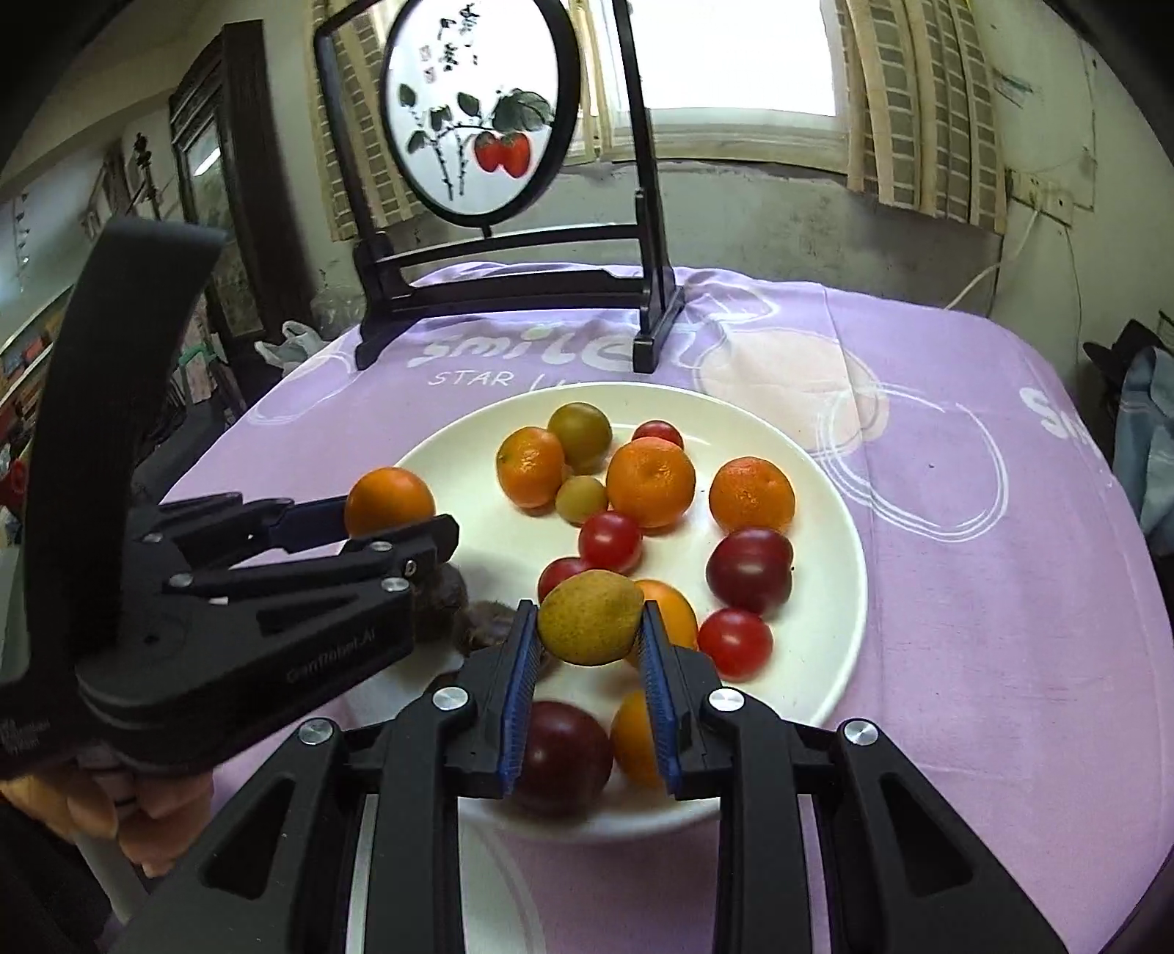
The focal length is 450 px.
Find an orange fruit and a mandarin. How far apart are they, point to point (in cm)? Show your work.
Orange fruit: pixel (650, 472), depth ≈ 21.5 cm
Mandarin: pixel (532, 459), depth ≈ 23.2 cm
Offset across the image ≈ 5.9 cm
Depth offset = 23.2 - 21.5 = 1.7 cm
Total distance = √(offset across the image² + depth offset²) = √(5.9² + 1.7²) = 6.1 cm
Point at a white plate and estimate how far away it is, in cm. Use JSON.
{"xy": [503, 555], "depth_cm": 23.5}
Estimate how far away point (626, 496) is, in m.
0.22
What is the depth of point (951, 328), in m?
0.33
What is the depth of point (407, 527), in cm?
14.6
